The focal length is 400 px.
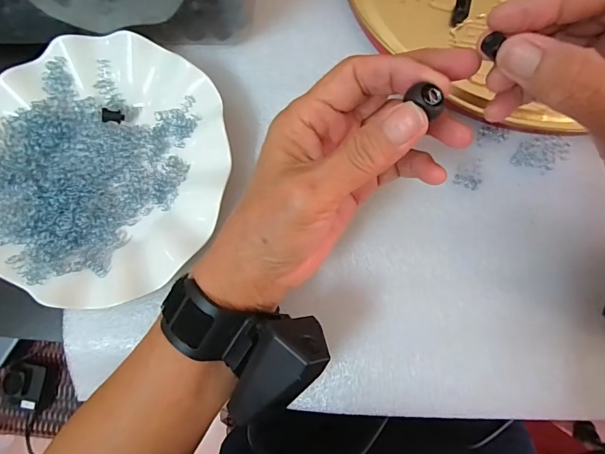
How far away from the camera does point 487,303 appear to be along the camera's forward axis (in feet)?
0.86

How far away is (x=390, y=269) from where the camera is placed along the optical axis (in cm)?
26.8

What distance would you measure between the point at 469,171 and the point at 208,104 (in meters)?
0.18

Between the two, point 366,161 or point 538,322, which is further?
point 538,322

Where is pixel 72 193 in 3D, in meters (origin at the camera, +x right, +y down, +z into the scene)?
(-0.159, -0.023, 0.277)

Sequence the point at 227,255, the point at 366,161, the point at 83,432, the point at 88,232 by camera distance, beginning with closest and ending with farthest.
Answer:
the point at 366,161 < the point at 227,255 < the point at 83,432 < the point at 88,232

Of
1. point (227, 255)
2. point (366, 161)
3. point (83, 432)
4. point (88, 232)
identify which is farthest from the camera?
point (88, 232)

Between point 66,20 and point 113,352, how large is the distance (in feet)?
0.76

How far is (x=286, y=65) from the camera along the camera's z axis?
0.29 m

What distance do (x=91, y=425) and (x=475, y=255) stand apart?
263 millimetres

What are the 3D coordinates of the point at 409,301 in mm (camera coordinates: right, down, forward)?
(70, 49, 266)

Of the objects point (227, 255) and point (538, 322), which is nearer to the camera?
point (227, 255)

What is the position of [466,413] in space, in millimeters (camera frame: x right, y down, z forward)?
(103, 117, 255)

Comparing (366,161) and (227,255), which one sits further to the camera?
(227,255)

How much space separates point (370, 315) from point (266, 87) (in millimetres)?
175

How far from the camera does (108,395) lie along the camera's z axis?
0.804 ft

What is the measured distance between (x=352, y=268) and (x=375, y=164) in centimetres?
10.5

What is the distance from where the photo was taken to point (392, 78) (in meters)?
0.18

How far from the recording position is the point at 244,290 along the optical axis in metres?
0.21

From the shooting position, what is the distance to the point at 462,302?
0.865ft

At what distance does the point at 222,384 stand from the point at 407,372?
117 millimetres

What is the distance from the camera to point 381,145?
0.594 ft

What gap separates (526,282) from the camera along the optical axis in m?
0.26
